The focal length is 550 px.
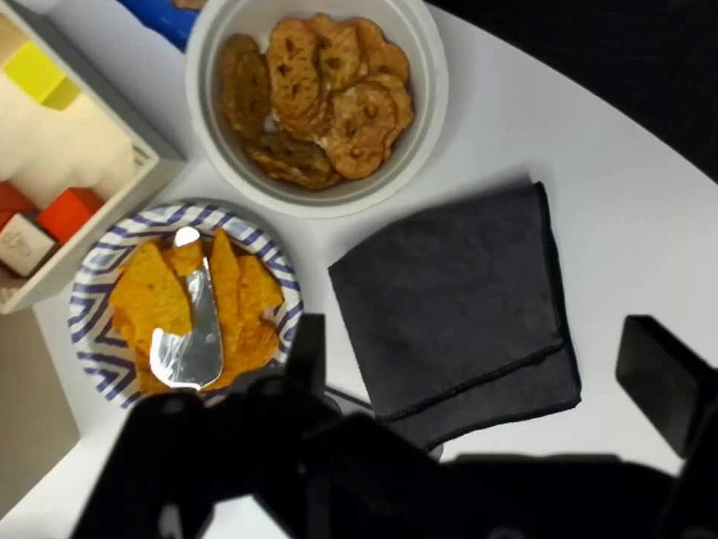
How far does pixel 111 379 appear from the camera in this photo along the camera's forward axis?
365mm

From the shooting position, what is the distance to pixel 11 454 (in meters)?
0.330

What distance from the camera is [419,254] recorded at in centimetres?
37.5

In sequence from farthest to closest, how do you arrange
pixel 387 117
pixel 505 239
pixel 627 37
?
1. pixel 627 37
2. pixel 505 239
3. pixel 387 117

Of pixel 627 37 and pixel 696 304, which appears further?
pixel 627 37

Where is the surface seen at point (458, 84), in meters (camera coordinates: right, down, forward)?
(0.069, -0.127, 0.378)

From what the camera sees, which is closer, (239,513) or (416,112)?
(416,112)

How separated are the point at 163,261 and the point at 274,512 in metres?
0.263

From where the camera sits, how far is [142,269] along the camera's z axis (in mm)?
351

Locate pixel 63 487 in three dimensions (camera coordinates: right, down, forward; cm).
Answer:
(-21.9, 16.1, 40.8)

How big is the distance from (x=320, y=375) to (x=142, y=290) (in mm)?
254

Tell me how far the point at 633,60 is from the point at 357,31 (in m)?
0.938

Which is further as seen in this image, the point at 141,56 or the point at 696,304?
the point at 696,304

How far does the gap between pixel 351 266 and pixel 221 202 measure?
103 mm

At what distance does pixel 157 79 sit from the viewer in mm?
368

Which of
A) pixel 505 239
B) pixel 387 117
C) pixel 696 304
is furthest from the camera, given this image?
pixel 696 304

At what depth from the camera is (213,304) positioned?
0.367 m

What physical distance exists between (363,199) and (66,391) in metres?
0.258

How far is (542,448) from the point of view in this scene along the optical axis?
16.62 inches

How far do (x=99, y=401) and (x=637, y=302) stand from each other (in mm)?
404

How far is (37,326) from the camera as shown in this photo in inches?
15.29

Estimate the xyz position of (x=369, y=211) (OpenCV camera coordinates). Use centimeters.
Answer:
(0.8, -4.1, 38.9)

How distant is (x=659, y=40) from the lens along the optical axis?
1065 mm
